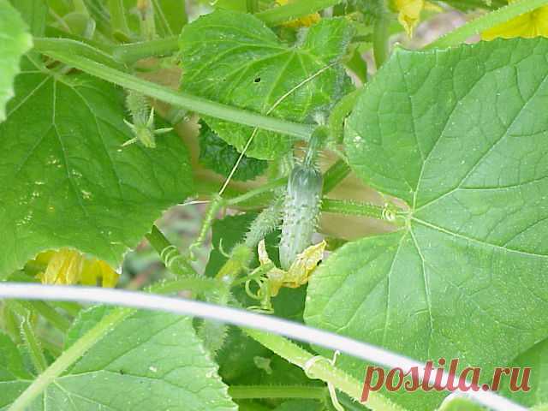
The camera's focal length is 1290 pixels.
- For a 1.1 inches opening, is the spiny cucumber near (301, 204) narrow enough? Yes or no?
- Yes
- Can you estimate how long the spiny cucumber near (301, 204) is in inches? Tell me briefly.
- Physically, the spiny cucumber near (301, 204) is about 2.7 inches in length.
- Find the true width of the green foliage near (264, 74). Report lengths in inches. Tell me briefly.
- The green foliage near (264, 74) measures 3.4 inches across.
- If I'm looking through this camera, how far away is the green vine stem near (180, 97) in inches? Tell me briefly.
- Along the camera's viewing axis, the green vine stem near (180, 97) is 24.9 inches out.
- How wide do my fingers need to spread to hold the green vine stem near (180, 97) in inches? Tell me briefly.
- Measured across, the green vine stem near (180, 97) comes to 0.3 inches.
